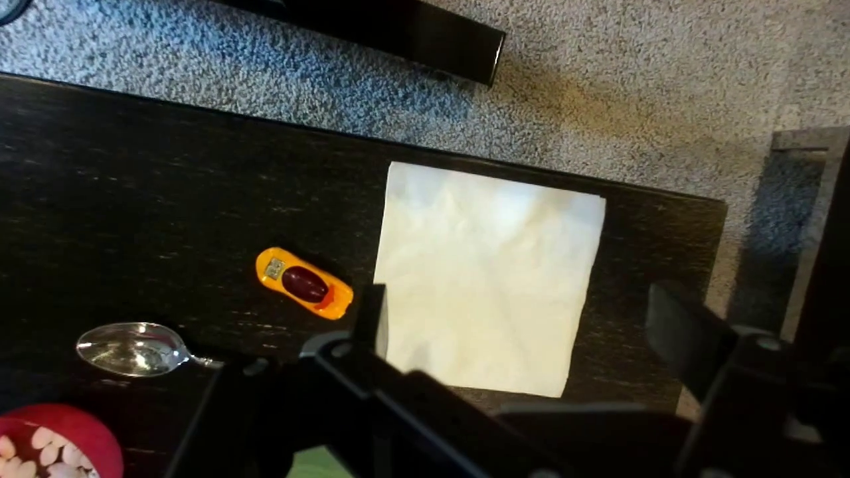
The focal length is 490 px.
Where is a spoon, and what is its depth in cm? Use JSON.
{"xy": [136, 349], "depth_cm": 35.5}
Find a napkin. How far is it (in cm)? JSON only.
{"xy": [488, 279], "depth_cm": 37.3}
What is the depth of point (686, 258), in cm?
37.6
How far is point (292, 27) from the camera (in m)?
0.75
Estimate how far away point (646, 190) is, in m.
0.37
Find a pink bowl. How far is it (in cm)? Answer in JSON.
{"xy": [73, 445], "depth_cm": 37.2}
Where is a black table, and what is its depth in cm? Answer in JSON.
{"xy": [165, 199], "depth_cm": 35.1}
